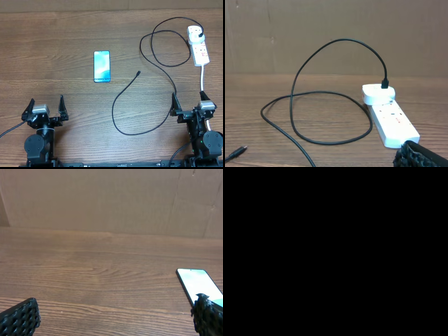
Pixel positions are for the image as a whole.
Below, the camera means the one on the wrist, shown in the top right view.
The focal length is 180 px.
Checking: how far is pixel [350, 83] from my camera right now? Answer: around 57.1 cm
Would you say pixel [391, 140] or pixel [411, 91] is farther from the camera? Answer: pixel [411, 91]
Find the depth of pixel [238, 67]. Answer: around 60.7 cm
What distance is pixel [261, 30] from the camera at? Answer: around 55.7 cm
Estimate the distance from the camera to pixel [389, 93]. Answer: around 42.3 cm
Estimate the camera's range to pixel [421, 118]. Answer: around 42.9 cm
